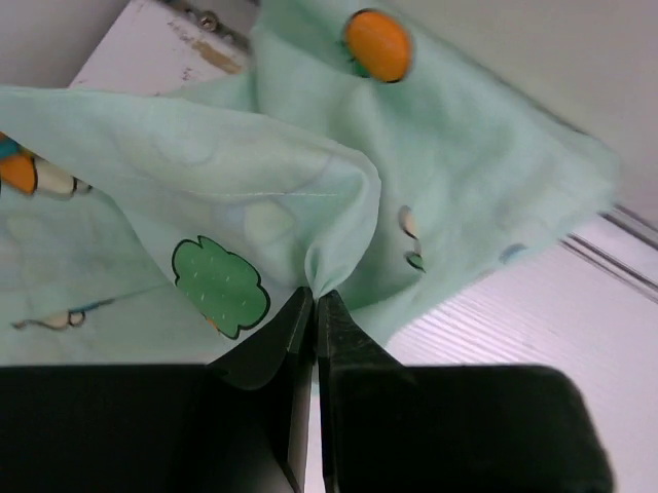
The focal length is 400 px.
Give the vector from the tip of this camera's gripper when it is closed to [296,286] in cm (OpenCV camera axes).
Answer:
(-0.8, -0.3, 0.6)

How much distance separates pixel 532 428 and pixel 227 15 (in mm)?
261

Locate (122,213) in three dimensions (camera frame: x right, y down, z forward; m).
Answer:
(-0.105, -0.020, 0.201)

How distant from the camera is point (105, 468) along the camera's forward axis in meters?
0.029

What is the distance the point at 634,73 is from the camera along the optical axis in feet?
0.540

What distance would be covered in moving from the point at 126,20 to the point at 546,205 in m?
0.246

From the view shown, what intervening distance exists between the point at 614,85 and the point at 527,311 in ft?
0.398

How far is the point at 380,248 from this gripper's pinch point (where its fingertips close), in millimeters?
59

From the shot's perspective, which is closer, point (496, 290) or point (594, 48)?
point (594, 48)

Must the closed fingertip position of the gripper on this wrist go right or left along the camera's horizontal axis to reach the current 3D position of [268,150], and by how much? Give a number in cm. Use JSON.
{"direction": "left", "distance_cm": 2.0}

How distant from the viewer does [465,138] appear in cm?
19.1

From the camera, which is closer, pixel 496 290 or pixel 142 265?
pixel 142 265

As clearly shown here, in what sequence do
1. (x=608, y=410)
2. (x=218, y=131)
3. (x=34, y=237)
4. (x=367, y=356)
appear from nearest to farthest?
(x=367, y=356) → (x=218, y=131) → (x=34, y=237) → (x=608, y=410)

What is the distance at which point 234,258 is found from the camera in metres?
0.166

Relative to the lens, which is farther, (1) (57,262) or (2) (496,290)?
(2) (496,290)

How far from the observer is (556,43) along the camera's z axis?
170 millimetres

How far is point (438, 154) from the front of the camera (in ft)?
0.652

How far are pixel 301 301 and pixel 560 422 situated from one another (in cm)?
10.0

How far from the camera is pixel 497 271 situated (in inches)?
9.06

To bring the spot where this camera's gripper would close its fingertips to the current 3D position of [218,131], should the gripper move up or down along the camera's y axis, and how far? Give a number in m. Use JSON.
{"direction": "up", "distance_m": 0.065}

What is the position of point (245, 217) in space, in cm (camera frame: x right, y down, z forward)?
(-3.5, -1.4, 16.3)

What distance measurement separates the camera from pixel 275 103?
0.200 meters

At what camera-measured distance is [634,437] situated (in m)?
0.228

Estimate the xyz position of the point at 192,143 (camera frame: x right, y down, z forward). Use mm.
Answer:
(-55, -43, 158)

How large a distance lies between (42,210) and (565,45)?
244mm

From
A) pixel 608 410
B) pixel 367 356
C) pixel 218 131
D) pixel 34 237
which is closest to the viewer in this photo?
pixel 367 356

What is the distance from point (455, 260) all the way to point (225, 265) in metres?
0.115
